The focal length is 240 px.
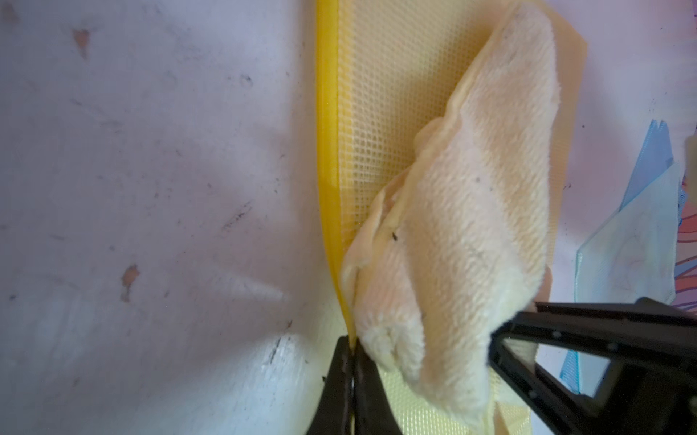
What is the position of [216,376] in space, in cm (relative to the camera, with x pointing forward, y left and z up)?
(9.1, 5.0, -5.7)

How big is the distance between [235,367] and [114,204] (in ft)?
0.22

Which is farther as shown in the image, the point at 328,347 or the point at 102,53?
the point at 328,347

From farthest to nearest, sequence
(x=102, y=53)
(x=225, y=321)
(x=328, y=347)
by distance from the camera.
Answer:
(x=328, y=347), (x=225, y=321), (x=102, y=53)

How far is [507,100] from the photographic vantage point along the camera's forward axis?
0.311 feet

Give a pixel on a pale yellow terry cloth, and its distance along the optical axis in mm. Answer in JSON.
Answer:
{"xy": [471, 226], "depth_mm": 79}

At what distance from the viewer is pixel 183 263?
0.08m

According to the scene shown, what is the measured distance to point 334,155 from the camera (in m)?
0.09

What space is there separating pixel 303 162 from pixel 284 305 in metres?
0.06

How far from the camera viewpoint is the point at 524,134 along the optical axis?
0.09 metres

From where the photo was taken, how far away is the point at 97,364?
0.240ft

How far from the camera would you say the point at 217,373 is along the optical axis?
91 mm

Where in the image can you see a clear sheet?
(641,226)

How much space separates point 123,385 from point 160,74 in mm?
91

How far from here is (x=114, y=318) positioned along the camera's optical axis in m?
0.07

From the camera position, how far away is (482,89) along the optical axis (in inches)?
3.76

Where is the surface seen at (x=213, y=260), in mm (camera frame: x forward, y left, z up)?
(85, 47, -15)

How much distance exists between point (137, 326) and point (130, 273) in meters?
0.02
